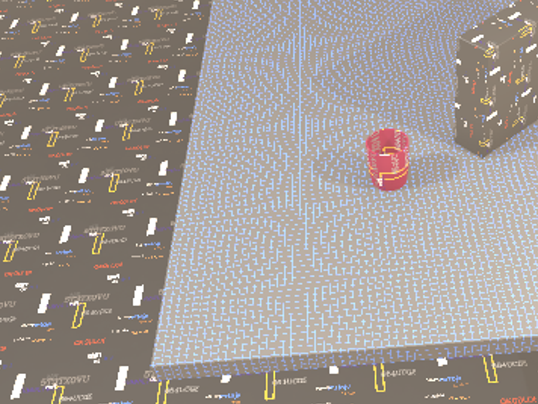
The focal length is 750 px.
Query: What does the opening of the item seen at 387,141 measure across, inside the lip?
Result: 0.049 m
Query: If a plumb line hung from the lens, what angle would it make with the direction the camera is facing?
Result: 47°
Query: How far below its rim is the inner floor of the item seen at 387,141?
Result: 0.059 m
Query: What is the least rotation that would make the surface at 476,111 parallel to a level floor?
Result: 90°
